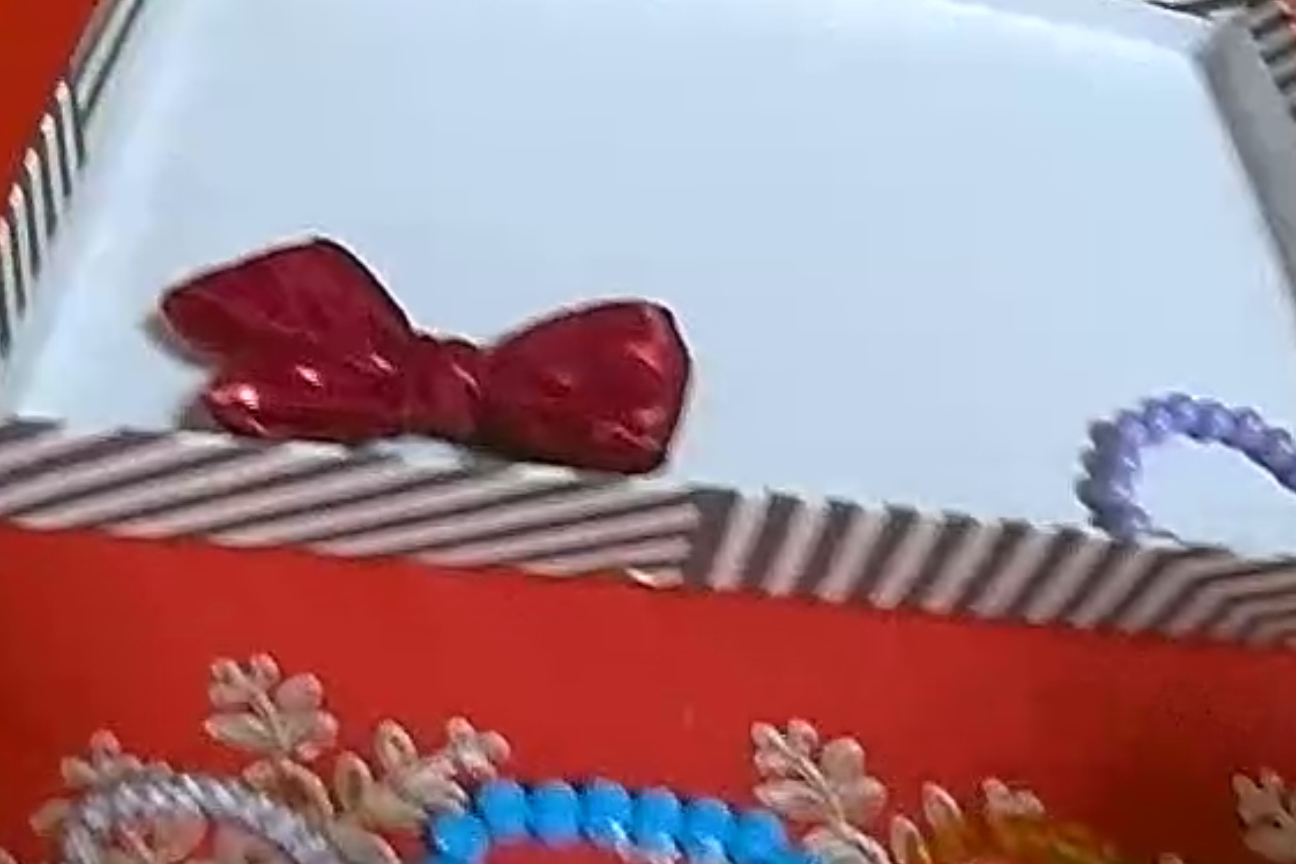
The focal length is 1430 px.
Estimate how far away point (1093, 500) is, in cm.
30.4
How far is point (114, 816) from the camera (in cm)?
24.6
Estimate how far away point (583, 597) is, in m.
0.283
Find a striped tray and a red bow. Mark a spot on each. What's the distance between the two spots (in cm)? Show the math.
Striped tray: pixel (375, 45), depth ≈ 36.3 cm
Red bow: pixel (313, 347), depth ≈ 28.1 cm
Offset in the image plane ≈ 10.1 cm
Depth offset = 36.3 - 28.1 = 8.2 cm
Total distance = √(offset in the image plane² + depth offset²) = √(10.1² + 8.2²) = 13.0 cm
